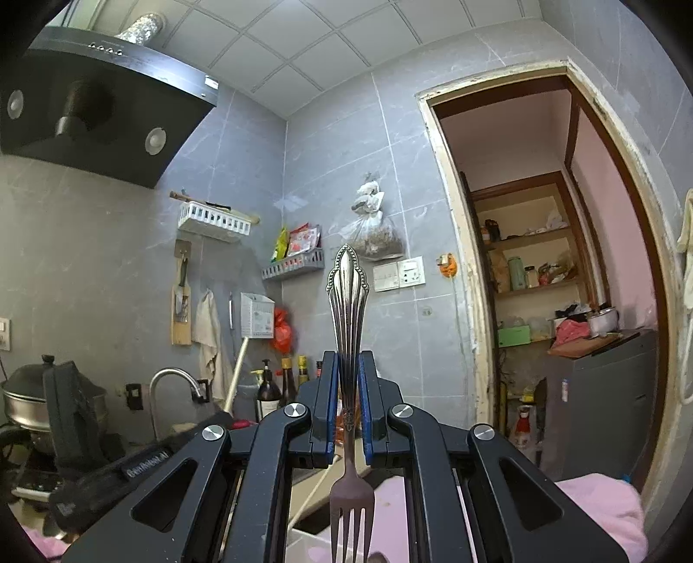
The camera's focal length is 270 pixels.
What's the depth of pixel (162, 312) in this frame?

about 0.692 m

Say the depth of pixel (551, 288).

about 1.530 m

Estimate the camera's range to pixel (263, 252).

about 1.086 m

How far into the scene is pixel (163, 195), counting from the camera?

about 0.731 m

Need to know the nearer one: pixel (531, 443) or pixel (154, 339).

pixel (154, 339)

